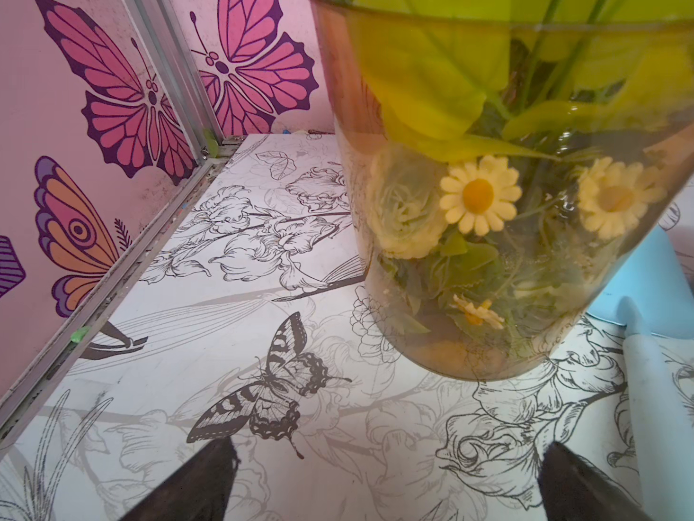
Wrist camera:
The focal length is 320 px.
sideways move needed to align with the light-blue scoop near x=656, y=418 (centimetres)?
Right 13 cm
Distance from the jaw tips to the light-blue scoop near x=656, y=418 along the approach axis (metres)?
Approximately 0.04 m
